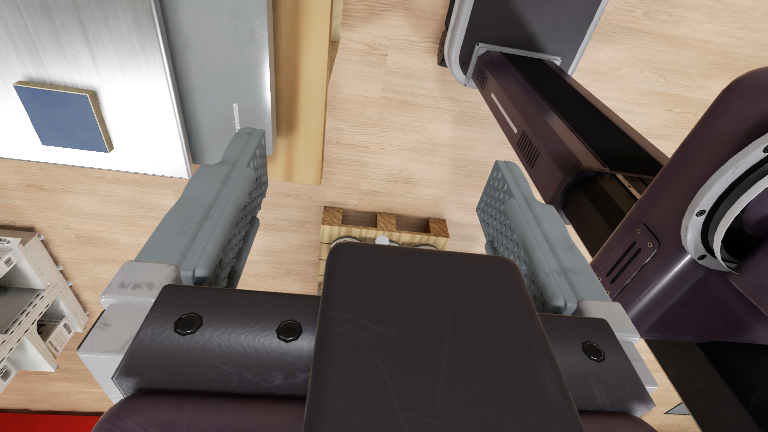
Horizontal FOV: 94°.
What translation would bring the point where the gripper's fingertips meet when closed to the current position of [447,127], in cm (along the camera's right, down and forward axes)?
(26.2, -34.4, 132.7)

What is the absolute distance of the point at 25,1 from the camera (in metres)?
0.33

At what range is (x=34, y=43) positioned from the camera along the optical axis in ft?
1.14

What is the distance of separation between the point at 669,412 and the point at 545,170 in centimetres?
415.2

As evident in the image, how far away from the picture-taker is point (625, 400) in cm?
6.7

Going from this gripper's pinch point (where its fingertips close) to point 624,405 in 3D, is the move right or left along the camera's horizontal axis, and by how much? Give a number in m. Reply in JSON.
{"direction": "right", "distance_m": 0.046}

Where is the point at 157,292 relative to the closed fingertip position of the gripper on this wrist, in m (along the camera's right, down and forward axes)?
(-0.047, 0.035, -0.079)

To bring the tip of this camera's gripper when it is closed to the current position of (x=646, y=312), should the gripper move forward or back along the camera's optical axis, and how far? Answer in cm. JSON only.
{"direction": "forward", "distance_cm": 14.0}

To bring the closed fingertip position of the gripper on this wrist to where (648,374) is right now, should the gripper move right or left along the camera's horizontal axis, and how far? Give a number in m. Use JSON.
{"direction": "right", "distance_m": 0.063}

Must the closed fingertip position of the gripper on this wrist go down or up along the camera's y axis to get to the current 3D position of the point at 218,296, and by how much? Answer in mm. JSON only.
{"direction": "down", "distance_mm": 34}

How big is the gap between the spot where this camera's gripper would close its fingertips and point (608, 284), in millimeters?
279

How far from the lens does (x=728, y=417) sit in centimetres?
32.0

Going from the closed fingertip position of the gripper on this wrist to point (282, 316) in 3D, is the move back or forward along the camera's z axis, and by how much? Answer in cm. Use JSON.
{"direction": "back", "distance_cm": 8.8}

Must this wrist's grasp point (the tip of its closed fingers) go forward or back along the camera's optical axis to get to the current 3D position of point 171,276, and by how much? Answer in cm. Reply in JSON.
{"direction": "back", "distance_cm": 7.5}

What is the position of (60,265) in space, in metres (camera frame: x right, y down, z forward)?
(-1.745, 0.267, 1.954)

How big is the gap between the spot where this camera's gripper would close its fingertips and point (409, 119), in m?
1.36

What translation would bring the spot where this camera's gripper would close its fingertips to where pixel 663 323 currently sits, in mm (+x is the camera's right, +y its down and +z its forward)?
(237, 109, 147)

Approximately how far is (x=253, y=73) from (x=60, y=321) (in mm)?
2452

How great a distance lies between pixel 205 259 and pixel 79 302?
9.095ft

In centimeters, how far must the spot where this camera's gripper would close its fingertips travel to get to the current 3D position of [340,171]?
147.6
